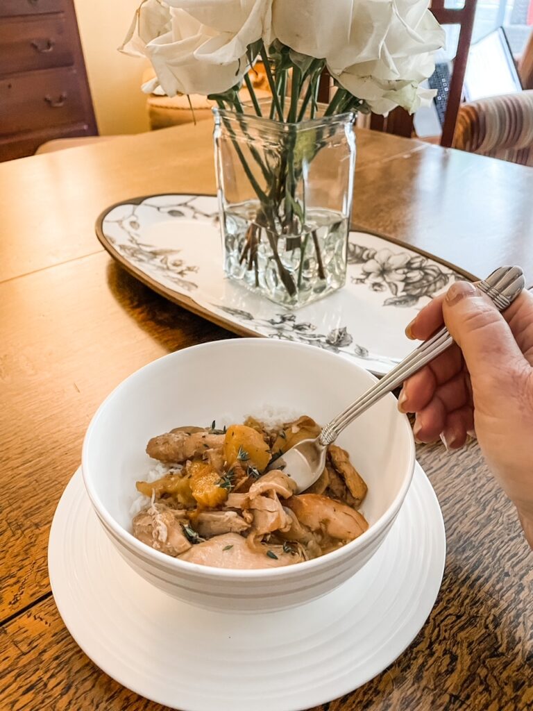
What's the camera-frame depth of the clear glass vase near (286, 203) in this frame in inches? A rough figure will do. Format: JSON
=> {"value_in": 23}
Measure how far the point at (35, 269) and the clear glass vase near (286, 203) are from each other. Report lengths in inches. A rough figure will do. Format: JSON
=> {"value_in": 9}
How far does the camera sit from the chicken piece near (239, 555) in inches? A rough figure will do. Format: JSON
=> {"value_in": 16}
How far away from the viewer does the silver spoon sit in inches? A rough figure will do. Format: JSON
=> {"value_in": 19}
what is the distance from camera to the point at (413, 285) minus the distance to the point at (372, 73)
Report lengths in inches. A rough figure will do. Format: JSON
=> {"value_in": 6}
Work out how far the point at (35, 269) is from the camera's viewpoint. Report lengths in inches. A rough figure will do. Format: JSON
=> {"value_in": 28}
